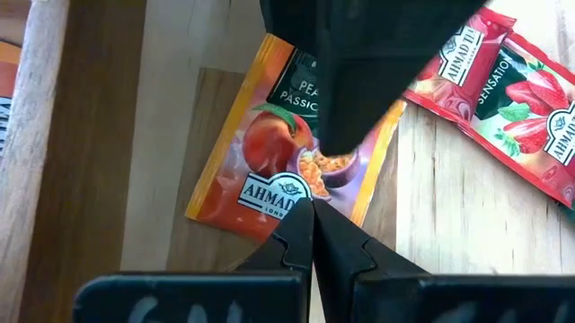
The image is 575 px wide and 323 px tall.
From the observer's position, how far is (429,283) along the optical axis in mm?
36

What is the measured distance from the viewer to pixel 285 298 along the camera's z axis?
3.5 cm

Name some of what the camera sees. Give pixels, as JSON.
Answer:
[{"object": "peach tea sachet", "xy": [279, 152]}, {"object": "strawberry tea sachet", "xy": [503, 100]}]

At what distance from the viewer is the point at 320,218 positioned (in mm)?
89

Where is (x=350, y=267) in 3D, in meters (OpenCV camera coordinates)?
(0.013, 0.022, 0.062)

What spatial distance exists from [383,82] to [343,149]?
0.100ft

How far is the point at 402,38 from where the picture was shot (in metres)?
0.058

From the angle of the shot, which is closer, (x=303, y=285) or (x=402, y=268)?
(x=303, y=285)

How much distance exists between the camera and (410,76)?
2.68 inches

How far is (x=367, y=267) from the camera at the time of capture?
0.060m

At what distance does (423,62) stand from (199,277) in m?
0.062

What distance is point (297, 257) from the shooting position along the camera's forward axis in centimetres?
6.3

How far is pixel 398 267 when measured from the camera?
6.0 cm

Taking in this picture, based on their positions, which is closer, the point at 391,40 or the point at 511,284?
the point at 511,284

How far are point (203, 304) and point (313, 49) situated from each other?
100mm

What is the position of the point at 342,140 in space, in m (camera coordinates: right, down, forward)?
(0.017, -0.007, 0.092)

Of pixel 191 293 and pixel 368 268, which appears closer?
pixel 191 293
